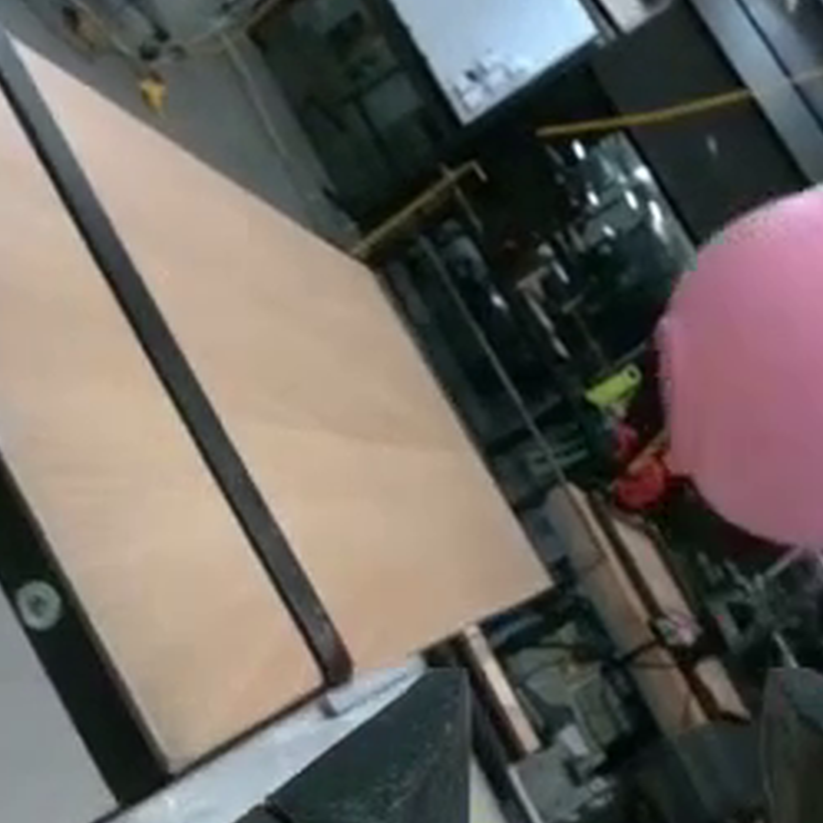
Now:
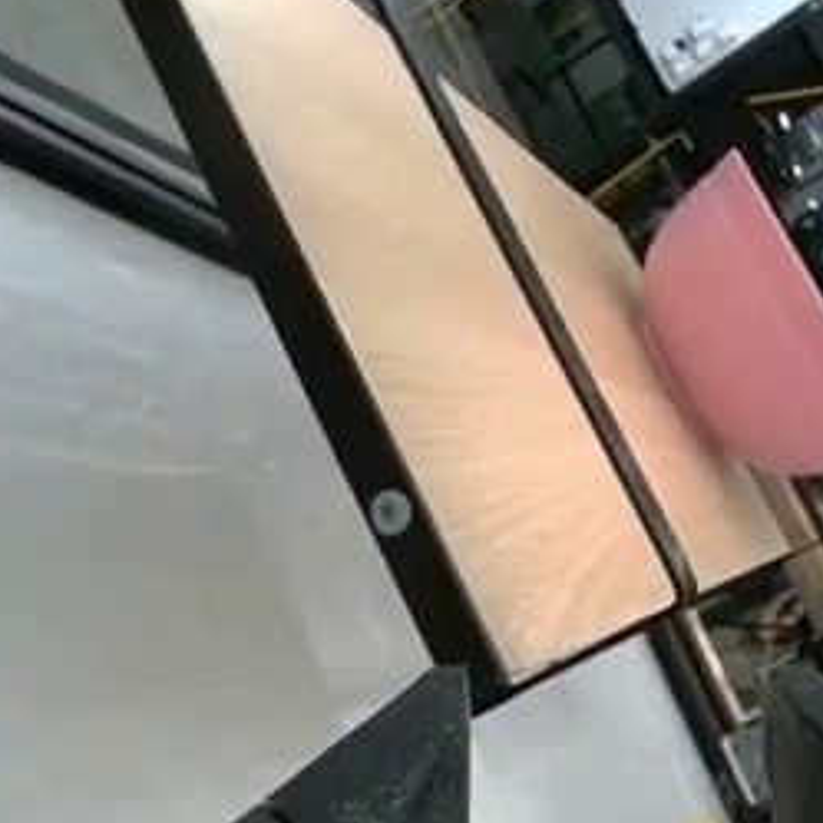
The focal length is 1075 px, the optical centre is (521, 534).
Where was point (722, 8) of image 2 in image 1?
[510, 42]
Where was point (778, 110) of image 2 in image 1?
[570, 141]
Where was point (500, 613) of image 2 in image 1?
[159, 703]
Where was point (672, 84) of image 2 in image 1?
[464, 114]
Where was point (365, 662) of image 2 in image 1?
hidden
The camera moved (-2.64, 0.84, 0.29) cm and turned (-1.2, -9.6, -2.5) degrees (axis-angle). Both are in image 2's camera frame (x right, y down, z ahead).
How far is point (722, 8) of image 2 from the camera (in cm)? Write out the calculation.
In image 1: (510, 42)
Lens distortion: small
Without the rotation = (510, 42) rotated by (1.2, 9.6, 2.5) degrees = (715, 11)
Parallax in x = 715 - 722 = -7 px, too small to triangulate
Estimated depth ≈ 335.2 cm
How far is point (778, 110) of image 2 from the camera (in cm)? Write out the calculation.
In image 1: (570, 141)
Lens distortion: small
Without the rotation = (570, 141) rotated by (1.2, 9.6, 2.5) degrees = (773, 112)
Parallax in x = 773 - 778 = -5 px, too small to triangulate
Estimated depth ≈ 339.0 cm
